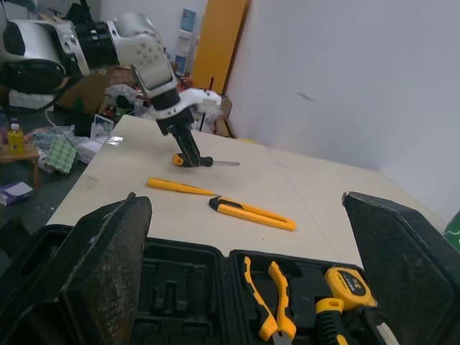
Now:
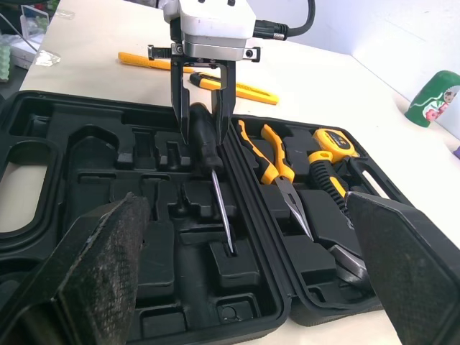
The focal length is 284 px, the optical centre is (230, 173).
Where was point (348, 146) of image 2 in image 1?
[363, 292]
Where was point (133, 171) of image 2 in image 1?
hidden
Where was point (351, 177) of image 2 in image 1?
[363, 334]
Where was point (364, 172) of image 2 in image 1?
[380, 326]
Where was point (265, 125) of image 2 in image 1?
[273, 262]
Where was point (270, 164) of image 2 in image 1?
[270, 316]
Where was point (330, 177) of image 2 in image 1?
[338, 336]
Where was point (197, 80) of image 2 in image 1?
[215, 205]
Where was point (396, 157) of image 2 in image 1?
hidden
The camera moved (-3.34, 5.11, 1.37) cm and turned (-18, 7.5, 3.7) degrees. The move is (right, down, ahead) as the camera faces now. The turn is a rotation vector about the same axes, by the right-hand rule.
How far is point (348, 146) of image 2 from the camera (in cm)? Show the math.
In image 1: (363, 292)
Lens distortion: small
Without the rotation = (363, 292) rotated by (18, -7.5, -3.7) degrees = (316, 187)
Disparity in y = 187 − 146 = 41 px
Pixels from centre = 187 − 173 = 14 px
Depth = (focal length × move down − pixels from centre × move ahead) ÷ disparity = (284 × 5.11 − 14 × 1.37) ÷ 41 = (1451.24 − 19.18) ÷ 41 = 1432.06 ÷ 41 = 34.9 cm
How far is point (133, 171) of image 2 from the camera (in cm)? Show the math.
In image 1: hidden, so can't triangulate
Depth by eye ≈ 24.2 cm
